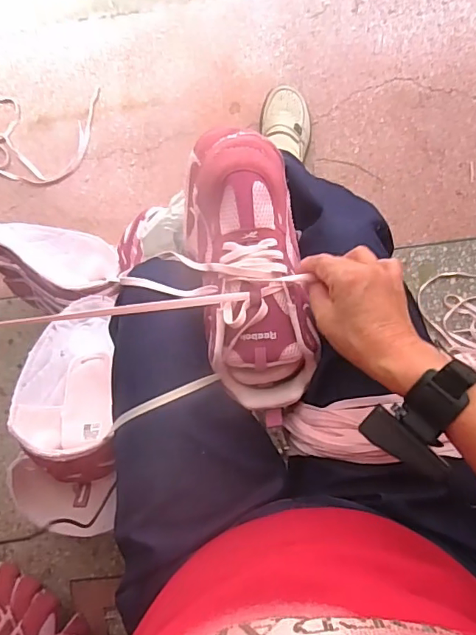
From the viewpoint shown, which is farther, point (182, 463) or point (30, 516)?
point (30, 516)

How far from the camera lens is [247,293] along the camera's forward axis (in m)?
0.461

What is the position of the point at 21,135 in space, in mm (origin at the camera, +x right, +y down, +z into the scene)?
(-419, -350, 994)

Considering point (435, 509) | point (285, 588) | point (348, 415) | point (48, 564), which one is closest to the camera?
point (285, 588)

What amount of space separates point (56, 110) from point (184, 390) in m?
0.750

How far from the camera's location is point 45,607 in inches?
33.75

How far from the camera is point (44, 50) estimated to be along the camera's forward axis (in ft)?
3.311

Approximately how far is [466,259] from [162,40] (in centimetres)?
71.2

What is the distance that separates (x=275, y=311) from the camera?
0.467 meters

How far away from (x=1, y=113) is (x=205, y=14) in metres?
0.443

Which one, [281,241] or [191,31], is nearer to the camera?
[281,241]

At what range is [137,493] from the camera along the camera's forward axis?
48.5 cm

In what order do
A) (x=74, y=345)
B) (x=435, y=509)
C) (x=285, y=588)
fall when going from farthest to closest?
(x=74, y=345) > (x=435, y=509) > (x=285, y=588)

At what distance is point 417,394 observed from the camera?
0.359 m

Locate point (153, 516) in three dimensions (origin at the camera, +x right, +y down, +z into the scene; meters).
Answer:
(-0.079, 0.187, 0.470)

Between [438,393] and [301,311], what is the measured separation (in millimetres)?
159

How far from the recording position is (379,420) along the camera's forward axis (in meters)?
0.387

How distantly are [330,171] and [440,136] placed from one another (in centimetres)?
21.3

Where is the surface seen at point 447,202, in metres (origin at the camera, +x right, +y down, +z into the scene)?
(0.381, -0.208, 0.915)

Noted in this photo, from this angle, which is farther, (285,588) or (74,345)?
(74,345)

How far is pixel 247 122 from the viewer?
95.4cm

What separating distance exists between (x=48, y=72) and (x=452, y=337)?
914 millimetres

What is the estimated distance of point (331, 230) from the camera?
1.718 feet
